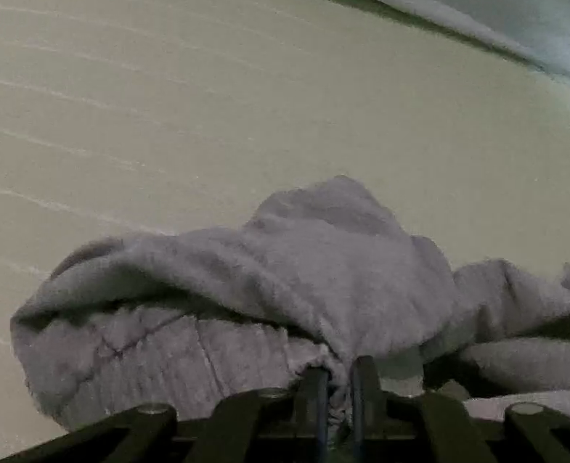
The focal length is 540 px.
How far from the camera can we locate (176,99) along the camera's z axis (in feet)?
1.170

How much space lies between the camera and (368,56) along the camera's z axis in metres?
0.432

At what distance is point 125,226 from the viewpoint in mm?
291

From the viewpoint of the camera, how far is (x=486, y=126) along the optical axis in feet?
1.358

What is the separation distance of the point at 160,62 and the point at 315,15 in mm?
153

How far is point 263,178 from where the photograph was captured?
1.089ft

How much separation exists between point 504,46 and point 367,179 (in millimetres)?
237

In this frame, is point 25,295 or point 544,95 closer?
point 25,295

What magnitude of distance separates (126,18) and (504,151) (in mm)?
315

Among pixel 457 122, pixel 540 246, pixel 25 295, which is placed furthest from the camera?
pixel 457 122

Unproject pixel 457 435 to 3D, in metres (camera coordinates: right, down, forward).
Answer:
(0.028, 0.034, 0.082)

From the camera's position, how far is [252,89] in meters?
0.378

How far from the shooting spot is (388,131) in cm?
38.2

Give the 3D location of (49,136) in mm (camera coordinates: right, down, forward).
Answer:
(-146, -58, 315)

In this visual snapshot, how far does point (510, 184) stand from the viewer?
0.379m

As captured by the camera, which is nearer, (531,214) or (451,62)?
(531,214)

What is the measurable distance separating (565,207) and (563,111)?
13.3 cm

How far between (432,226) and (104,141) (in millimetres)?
211

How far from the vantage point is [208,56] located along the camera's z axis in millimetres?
389

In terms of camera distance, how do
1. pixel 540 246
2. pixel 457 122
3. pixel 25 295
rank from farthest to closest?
pixel 457 122 → pixel 540 246 → pixel 25 295

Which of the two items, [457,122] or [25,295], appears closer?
[25,295]

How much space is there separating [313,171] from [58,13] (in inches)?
9.74

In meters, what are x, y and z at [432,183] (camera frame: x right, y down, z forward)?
(0.099, -0.032, 0.360)
